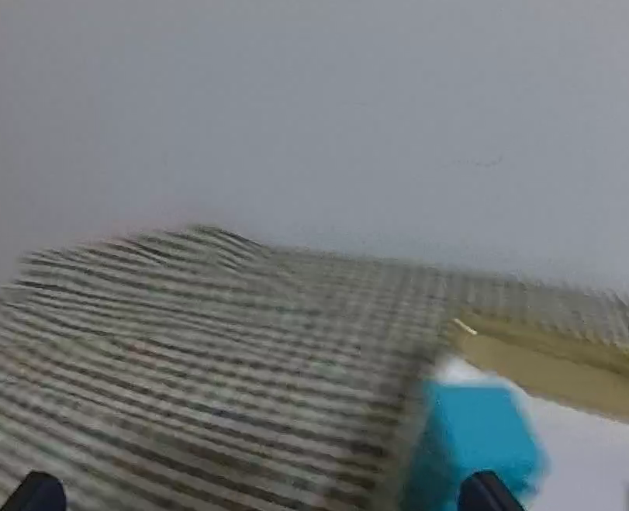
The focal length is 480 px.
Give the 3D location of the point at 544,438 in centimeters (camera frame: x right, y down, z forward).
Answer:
(11.3, 8.2, 19.7)

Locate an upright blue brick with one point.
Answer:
(478, 426)

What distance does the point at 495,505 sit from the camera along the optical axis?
0.265ft

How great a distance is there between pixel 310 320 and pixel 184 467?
13.9 centimetres

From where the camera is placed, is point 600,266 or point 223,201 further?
point 223,201

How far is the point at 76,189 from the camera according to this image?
0.457m

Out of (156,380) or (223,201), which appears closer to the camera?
(156,380)

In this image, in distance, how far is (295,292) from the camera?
13.48 inches

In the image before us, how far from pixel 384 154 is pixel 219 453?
0.853 feet

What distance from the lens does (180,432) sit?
0.208 metres

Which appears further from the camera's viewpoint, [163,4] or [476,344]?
[163,4]

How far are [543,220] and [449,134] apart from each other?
0.333 ft

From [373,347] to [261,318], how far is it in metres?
0.077

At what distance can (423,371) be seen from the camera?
10.12 inches

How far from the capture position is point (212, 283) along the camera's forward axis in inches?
13.75

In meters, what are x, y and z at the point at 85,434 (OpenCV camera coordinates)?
(-0.113, 0.086, 0.203)

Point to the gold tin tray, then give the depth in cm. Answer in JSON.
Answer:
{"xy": [584, 353], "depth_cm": 21.5}

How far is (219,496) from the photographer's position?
0.174 m

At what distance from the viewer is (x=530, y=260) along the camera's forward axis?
0.370 metres
